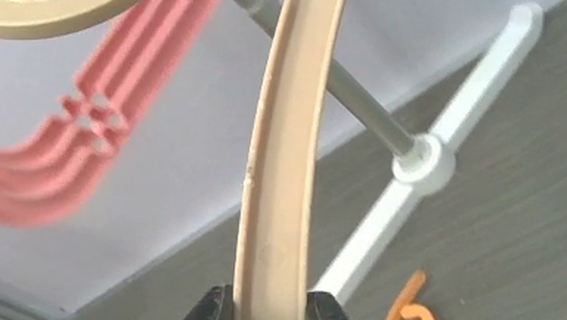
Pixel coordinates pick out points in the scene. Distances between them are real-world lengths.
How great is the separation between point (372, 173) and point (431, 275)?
0.162 metres

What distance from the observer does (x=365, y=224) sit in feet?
2.081

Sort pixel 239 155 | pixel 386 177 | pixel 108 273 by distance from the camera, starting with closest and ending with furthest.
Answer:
pixel 386 177 < pixel 239 155 < pixel 108 273

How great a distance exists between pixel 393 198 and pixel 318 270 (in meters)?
0.118

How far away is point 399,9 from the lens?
68.5 centimetres

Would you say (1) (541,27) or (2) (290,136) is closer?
(2) (290,136)

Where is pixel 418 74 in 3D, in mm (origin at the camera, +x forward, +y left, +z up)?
(732, -152, 94)

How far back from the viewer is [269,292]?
128mm

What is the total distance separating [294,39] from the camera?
167 millimetres

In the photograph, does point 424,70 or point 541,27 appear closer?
point 541,27

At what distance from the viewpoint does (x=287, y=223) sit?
13.6 centimetres

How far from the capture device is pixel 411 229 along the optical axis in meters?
0.615

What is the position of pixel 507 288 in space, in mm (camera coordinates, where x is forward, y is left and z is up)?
(510, -182, -105)

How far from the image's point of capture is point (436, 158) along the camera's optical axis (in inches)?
23.93

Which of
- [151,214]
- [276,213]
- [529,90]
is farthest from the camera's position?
[151,214]

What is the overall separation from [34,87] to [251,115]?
0.249 m

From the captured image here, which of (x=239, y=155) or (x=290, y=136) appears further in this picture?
(x=239, y=155)

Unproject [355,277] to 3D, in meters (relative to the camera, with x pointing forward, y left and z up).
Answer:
(0.617, -0.070, -0.116)

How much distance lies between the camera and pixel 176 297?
83.6 centimetres

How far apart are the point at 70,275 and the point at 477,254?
65.6cm

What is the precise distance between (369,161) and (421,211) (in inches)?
4.40

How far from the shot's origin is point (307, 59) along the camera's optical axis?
0.533 ft

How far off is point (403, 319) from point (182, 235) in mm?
426
